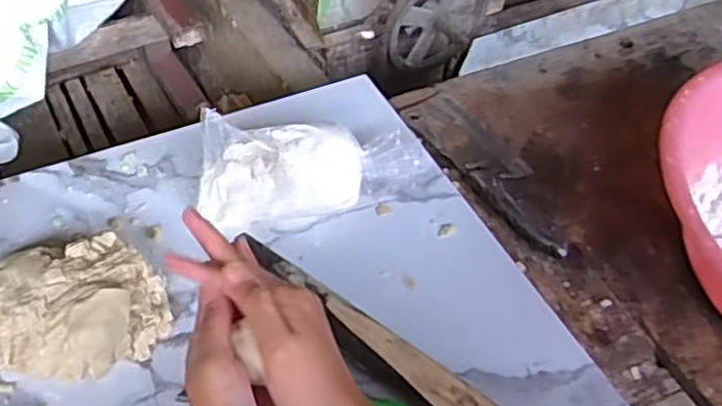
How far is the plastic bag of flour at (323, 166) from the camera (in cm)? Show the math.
Edge pixels: (200, 176), (447, 190)
Physical size ≈ 24.0 cm
Size in the image = √((447 − 200)² + (190 − 176)²) = 247 px
Focal length ≈ 710 px
Distance from the camera = focal length × physical size ÷ size in the image = 710 × 24.0 ÷ 247 = 69.0 cm
